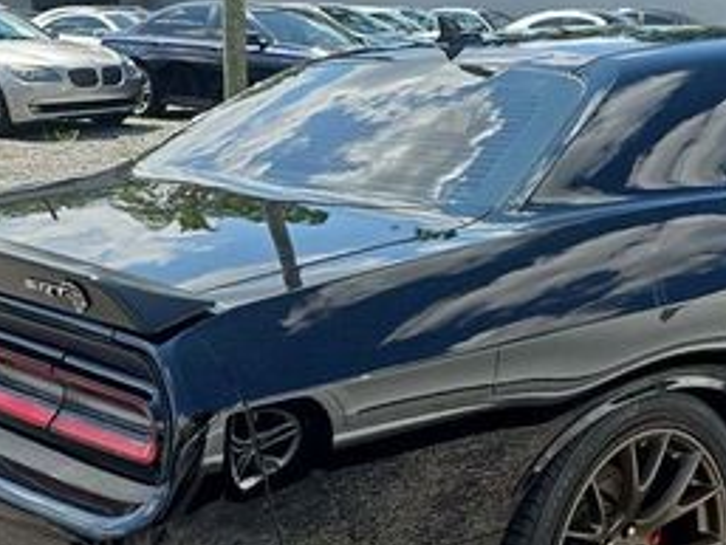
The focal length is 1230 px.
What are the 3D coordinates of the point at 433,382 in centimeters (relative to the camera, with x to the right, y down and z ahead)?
(13, 20, 225)

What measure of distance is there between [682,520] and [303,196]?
1.20 meters

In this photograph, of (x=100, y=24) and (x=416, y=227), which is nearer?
(x=416, y=227)

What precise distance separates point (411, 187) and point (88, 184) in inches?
40.0

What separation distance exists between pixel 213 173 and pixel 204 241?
770 millimetres

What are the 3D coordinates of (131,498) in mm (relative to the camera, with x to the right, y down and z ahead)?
(-387, 381, 2085)

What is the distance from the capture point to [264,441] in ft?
6.80

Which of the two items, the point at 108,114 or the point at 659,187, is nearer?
the point at 659,187

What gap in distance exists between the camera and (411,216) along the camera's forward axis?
2.73m

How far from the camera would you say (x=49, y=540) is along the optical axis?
216 centimetres

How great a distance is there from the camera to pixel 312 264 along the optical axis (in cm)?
241

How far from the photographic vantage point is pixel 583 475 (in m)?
2.44

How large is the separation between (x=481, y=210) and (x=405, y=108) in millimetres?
697

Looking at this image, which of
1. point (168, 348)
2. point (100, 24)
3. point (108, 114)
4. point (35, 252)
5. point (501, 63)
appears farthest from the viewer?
point (100, 24)

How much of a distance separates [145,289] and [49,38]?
13.0 meters

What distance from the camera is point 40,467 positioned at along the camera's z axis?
7.37 ft

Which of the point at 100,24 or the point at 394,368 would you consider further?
the point at 100,24

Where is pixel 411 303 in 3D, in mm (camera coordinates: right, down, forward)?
(91, 59, 2297)

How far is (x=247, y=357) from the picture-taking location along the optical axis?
2.11m

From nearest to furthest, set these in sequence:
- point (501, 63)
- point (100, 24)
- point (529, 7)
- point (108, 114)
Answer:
point (501, 63) < point (108, 114) < point (100, 24) < point (529, 7)

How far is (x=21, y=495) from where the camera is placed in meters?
2.24

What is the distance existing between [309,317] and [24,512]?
61 cm

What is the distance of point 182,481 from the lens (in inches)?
79.9
